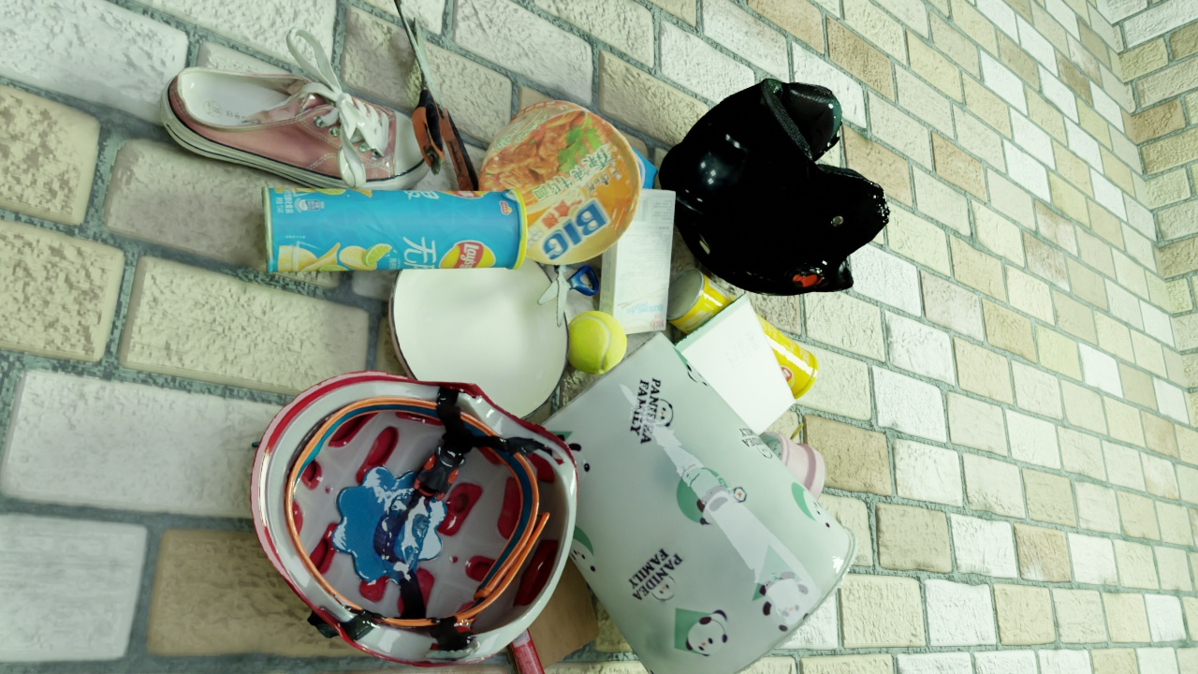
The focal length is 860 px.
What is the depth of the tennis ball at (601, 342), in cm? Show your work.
Edges: (597, 310), (597, 374)
Actual size parallel to the image plane ≈ 6.6 cm
Apparent size = 374 − 310 = 64 px
Depth = focal length × actual size / apparent size = 860 × 6.6 / 64 = 88.7 cm
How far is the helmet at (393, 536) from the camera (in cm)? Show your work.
Edges: (250, 509), (577, 509)
Actual size parallel to the image plane ≈ 25.3 cm
Apparent size = 577 − 250 = 327 px
Depth = focal length × actual size / apparent size = 860 × 25.3 / 327 = 66.5 cm
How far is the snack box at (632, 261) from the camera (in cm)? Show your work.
Edges: (643, 188), (630, 334)
Actual size parallel to the image plane ≈ 15.9 cm
Apparent size = √((643 − 630)² + (334 − 188)²) = 147 px
Depth = focal length × actual size / apparent size = 860 × 15.9 / 147 = 93.0 cm
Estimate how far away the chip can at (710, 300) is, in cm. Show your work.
Edges: (670, 282), (812, 387)
Actual size parallel to the image plane ≈ 21.1 cm
Apparent size = √((812 − 670)² + (387 − 282)²) = 177 px
Depth = focal length × actual size / apparent size = 860 × 21.1 / 177 = 102.5 cm
